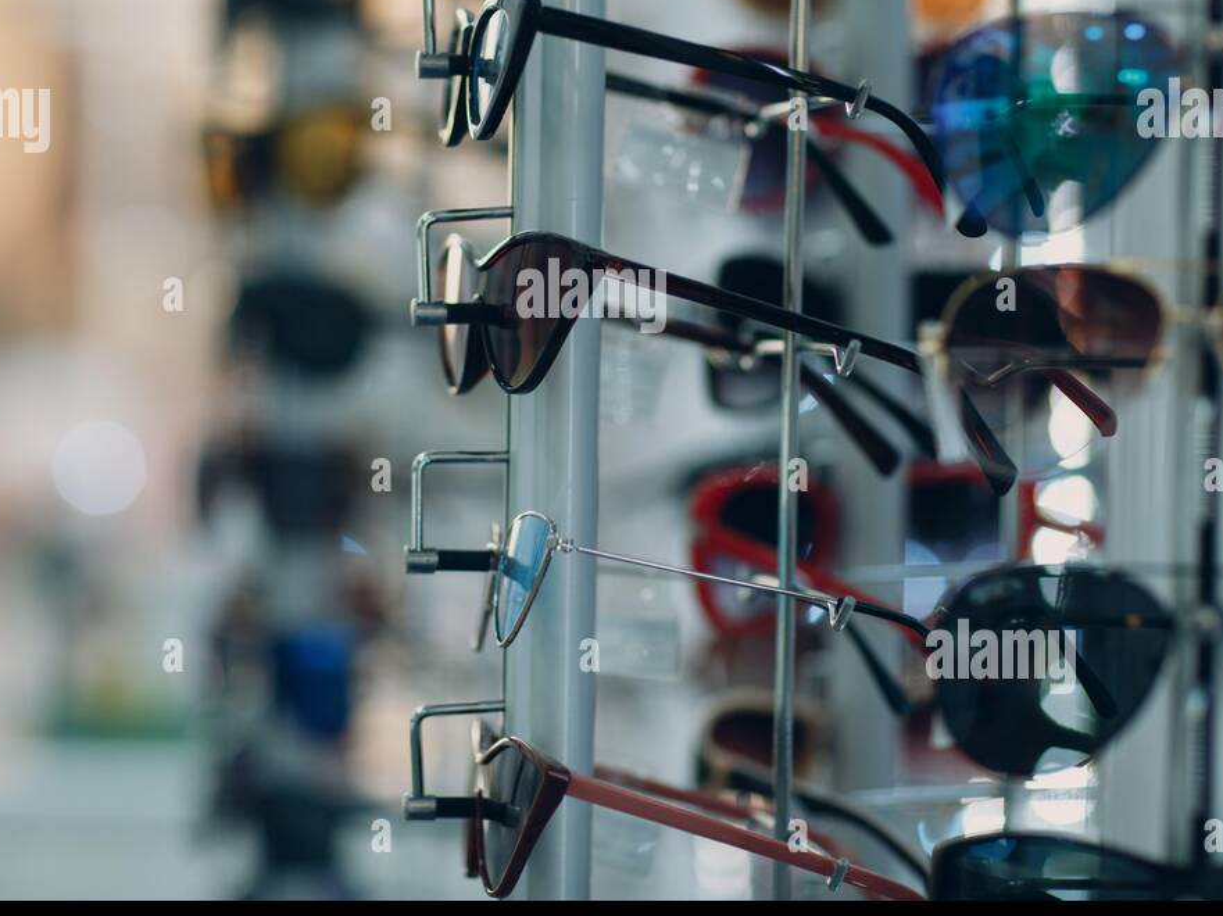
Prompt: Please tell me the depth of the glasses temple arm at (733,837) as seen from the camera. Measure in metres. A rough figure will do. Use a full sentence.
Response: From the lens, the glasses temple arm at (733,837) is about 0.59 metres away.

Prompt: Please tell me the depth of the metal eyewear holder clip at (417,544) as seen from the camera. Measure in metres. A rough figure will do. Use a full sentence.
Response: From the lens, the metal eyewear holder clip at (417,544) is about 0.61 metres away.

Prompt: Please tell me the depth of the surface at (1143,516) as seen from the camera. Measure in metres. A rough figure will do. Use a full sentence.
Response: From the lens, the surface at (1143,516) is about 0.69 metres away.

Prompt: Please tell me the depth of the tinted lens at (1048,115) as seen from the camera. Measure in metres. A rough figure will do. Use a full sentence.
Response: From the lens, the tinted lens at (1048,115) is about 0.63 metres away.

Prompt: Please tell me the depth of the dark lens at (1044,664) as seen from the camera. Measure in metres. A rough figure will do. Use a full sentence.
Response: From the lens, the dark lens at (1044,664) is about 0.63 metres away.

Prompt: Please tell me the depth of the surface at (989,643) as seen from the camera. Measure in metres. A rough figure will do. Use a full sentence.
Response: From the lens, the surface at (989,643) is about 0.63 metres away.

